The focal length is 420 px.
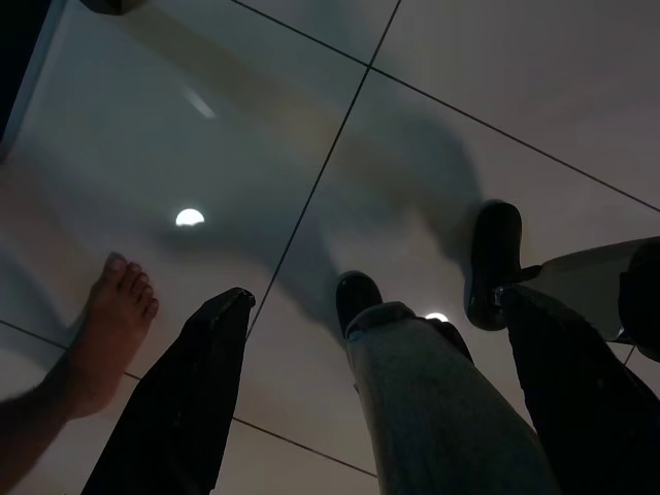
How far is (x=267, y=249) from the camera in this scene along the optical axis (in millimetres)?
638

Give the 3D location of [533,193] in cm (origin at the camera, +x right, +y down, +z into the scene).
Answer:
(30.8, -8.5, 65.7)

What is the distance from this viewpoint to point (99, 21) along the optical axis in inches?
23.70

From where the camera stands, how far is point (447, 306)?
0.668 m

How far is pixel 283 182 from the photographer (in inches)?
24.74

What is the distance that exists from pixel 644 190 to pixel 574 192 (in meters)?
0.115

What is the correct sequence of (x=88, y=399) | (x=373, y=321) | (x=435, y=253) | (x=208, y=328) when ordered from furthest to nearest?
(x=435, y=253)
(x=88, y=399)
(x=373, y=321)
(x=208, y=328)

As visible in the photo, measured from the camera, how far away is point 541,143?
64.9cm

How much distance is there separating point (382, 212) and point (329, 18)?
29.8 cm

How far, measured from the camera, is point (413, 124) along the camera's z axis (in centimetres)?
63.3

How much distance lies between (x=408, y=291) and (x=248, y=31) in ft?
1.516

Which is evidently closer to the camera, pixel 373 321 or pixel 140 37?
pixel 373 321

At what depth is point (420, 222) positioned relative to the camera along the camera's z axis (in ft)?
2.131

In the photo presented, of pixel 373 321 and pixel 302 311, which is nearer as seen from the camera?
pixel 373 321

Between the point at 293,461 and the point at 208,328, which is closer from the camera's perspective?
the point at 208,328

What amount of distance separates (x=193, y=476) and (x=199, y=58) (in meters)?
0.651

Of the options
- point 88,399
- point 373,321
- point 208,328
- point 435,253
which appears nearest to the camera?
point 208,328

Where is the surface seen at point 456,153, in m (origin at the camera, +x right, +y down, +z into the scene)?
(0.181, -0.145, 0.642)

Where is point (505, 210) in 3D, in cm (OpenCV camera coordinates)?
(25.5, -5.5, 63.6)

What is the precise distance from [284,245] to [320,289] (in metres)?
0.088

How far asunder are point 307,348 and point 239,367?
57.4cm

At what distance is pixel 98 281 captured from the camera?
631 millimetres

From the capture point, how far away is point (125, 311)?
60.3 centimetres
